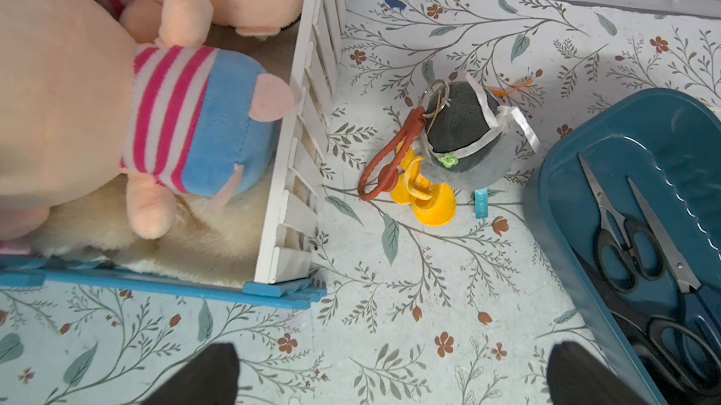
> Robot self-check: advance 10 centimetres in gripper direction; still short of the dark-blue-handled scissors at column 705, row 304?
Yes
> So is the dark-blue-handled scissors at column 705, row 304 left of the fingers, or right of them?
Easy: right.
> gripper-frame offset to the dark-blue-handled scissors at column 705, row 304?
Shift 24.9 centimetres to the right, 13.4 centimetres down and 14.1 centimetres forward.
